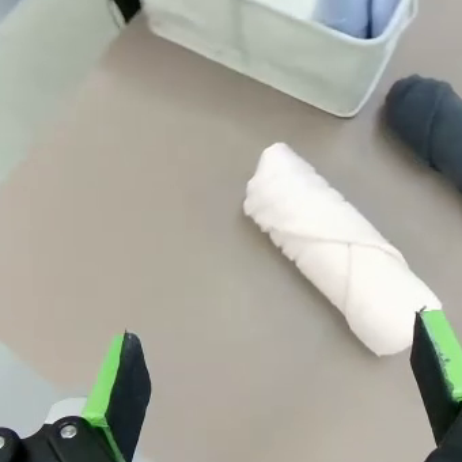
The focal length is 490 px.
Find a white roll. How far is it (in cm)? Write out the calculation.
Pixel: (334, 246)
Endpoints: (306, 276), (368, 220)
Size in pixels = √((368 − 306)² + (276 − 220)²) = 84 px
Real size ≈ 7.6 cm
Distance = focal length × real size / size in pixels = 490 × 7.6 / 84 = 44.3 cm
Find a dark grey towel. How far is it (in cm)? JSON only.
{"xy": [447, 133], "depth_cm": 45.6}
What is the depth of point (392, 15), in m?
0.435
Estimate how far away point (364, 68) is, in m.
0.444
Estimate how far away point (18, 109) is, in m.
1.538
